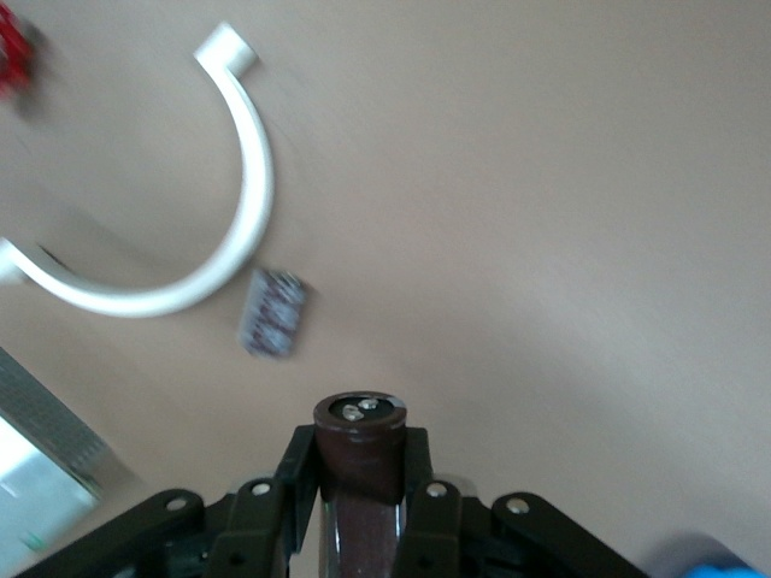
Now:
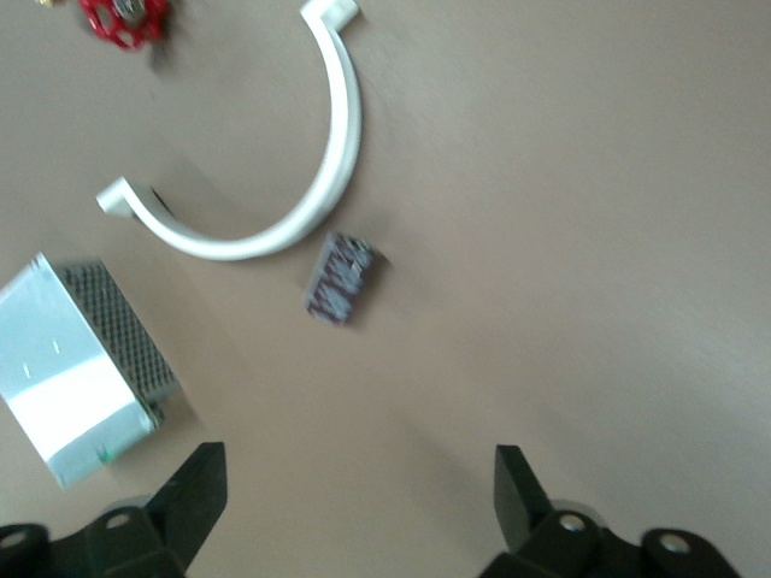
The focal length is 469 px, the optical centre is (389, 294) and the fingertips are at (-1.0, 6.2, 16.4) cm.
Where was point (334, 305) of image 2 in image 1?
[273, 341]
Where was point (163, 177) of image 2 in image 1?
[53, 232]
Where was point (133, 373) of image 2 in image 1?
[54, 447]
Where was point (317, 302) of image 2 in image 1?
[255, 341]
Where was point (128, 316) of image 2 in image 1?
[33, 387]
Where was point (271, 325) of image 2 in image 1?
[205, 368]
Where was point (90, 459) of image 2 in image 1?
[16, 550]
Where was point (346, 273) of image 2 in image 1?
[281, 310]
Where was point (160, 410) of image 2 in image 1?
[95, 478]
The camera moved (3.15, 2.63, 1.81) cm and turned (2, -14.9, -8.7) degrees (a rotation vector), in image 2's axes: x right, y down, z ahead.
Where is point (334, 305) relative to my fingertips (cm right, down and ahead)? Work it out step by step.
In image 1: (273, 341)
Lens distortion: small
Corrected for the turn = (273, 341) rotated by (-2, 14.9, 8.7) degrees = (390, 347)
Shift in x = 390 − 334 = 56 px
Pixels from centre = 390 − 389 = 1 px
Depth = (focal length × move right − pixels from centre × move ahead) ÷ shift = (469 × 3.15 − 1 × 1.81) ÷ 56 = (1477.35 − 1.81) ÷ 56 = 1475.54 ÷ 56 = 26.3 cm
Right of the camera = (x − centre x) × depth ÷ focal length = (334 − 389) × 26.3 ÷ 469 = -3.1 cm
Down from the camera = (y − centre y) × depth ÷ focal length = (305 − 294) × 26.3 ÷ 469 = 0.6 cm
Offset = (right, down, depth) − fingertips = (-3.1, 0.6, 26.3) − (-1.0, 6.2, 16.4) = (-2.1, -5.6, 9.9) cm
Between the fingers? no
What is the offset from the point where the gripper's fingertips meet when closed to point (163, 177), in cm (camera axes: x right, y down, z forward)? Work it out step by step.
In image 1: (53, 232)
Lens distortion: small
Corrected for the turn = (53, 232) rotated by (-2, 14.9, 8.7) degrees = (222, 221)
Shift in x = 222 − 163 = 59 px
Pixels from centre = 222 − 389 = -167 px
Depth = (focal length × move right − pixels from centre × move ahead) ÷ shift = (469 × 3.15 − (-167) × 1.81) ÷ 59 = (1477.35 − (-302.27)) ÷ 59 = 1779.62 ÷ 59 = 30.2 cm
Right of the camera ≈ -14.7 cm
Down from the camera ≈ -7.6 cm
Offset = (right, down, depth) − fingertips = (-14.7, -7.6, 30.2) − (-1.0, 6.2, 16.4) = (-13.7, -13.8, 13.8) cm
Between the fingers? no
